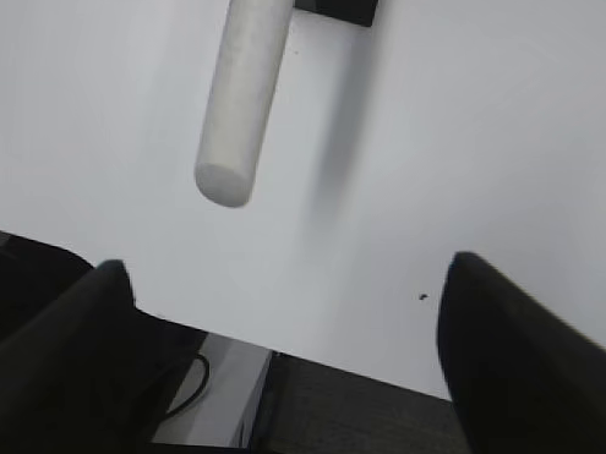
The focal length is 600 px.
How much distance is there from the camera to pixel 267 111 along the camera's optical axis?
0.183 metres

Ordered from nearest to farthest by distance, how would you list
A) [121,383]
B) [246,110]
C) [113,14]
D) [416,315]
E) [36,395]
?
[36,395] < [121,383] < [246,110] < [113,14] < [416,315]

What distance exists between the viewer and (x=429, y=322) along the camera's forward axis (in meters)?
0.346

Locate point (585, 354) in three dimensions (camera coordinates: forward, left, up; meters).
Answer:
(0.085, -0.039, -0.017)

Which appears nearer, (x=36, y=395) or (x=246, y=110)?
(x=36, y=395)

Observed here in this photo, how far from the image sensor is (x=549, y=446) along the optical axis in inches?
3.15

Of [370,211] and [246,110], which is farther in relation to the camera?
[370,211]

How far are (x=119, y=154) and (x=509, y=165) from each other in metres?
0.214

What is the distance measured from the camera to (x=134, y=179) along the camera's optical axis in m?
0.334

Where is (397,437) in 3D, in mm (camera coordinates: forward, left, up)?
(1246, -188, -418)

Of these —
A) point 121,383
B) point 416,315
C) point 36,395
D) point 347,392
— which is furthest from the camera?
point 347,392

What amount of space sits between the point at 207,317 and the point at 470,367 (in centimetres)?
25.8

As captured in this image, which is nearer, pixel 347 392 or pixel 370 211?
pixel 370 211

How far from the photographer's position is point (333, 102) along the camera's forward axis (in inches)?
12.66

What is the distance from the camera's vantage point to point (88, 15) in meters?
0.316

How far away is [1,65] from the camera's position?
0.323m

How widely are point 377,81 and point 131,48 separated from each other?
0.134 m

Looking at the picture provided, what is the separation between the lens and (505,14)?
0.309 metres

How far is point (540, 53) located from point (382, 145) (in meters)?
0.094

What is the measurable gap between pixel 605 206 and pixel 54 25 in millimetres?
313

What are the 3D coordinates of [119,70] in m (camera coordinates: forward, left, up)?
(0.321, 0.100, 0.085)

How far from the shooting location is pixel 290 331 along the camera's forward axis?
0.350m

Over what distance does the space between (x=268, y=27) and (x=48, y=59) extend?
19.8 centimetres
